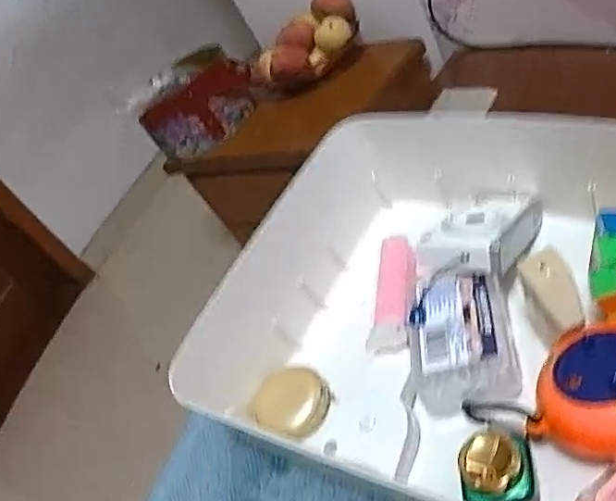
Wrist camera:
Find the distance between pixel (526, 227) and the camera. 353 mm.
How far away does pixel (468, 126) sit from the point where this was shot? 367 mm.
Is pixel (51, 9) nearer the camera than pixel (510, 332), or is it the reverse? Pixel (510, 332).
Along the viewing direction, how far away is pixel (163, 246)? 2029 mm.
